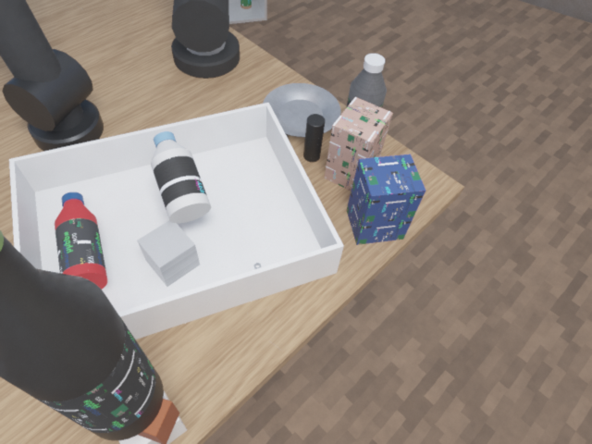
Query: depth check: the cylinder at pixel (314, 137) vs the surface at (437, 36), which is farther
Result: surface at (437, 36)
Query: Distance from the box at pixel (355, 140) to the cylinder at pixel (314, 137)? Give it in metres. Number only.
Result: 0.094
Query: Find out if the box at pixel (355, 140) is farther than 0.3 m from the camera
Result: Yes
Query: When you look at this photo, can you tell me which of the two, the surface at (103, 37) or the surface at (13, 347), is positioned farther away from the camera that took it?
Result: surface at (103, 37)
